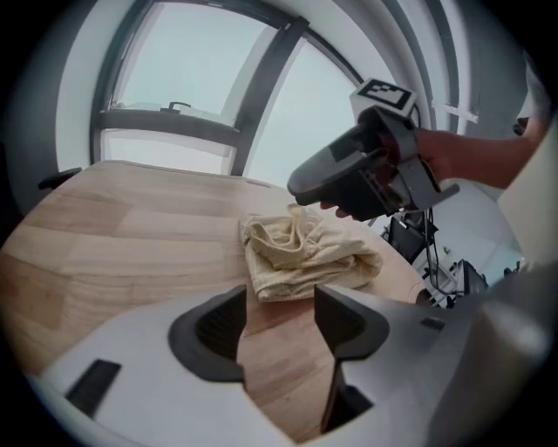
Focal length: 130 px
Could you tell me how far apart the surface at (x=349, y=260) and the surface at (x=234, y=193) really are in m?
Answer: 0.369 m
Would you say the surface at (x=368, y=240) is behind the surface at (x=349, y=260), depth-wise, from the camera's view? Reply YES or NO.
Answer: YES
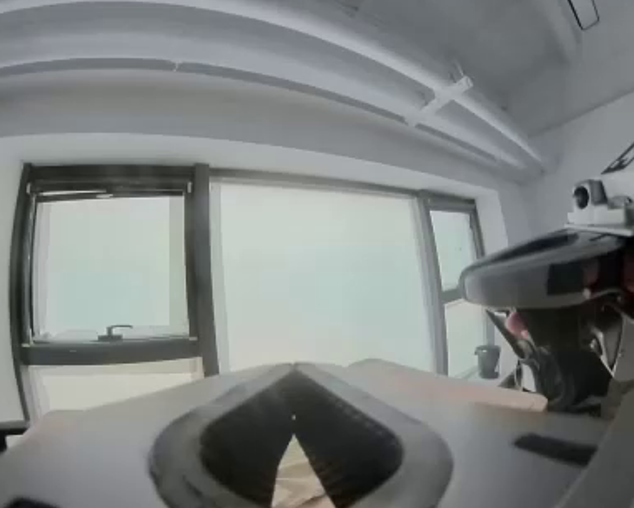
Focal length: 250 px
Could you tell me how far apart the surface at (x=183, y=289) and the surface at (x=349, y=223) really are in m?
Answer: 1.085 m
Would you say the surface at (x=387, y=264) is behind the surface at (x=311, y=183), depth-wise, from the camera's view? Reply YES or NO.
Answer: YES
